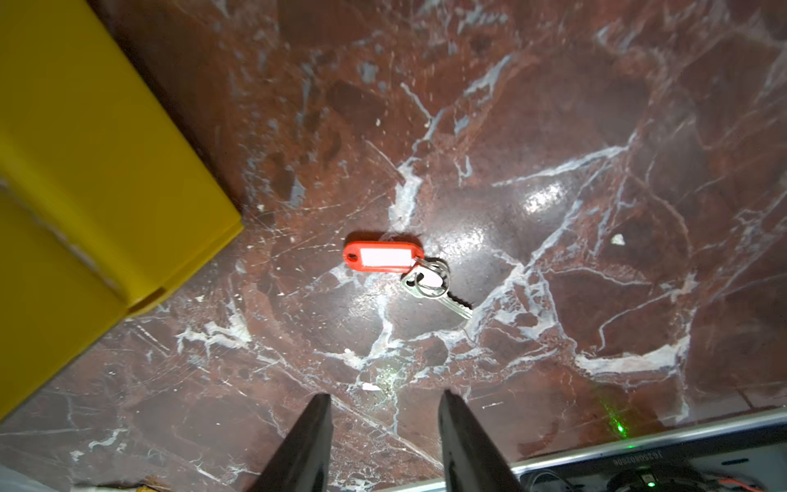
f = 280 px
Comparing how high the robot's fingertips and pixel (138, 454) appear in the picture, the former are higher.
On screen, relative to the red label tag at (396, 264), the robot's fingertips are lower.
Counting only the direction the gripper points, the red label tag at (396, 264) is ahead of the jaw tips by 3 in.
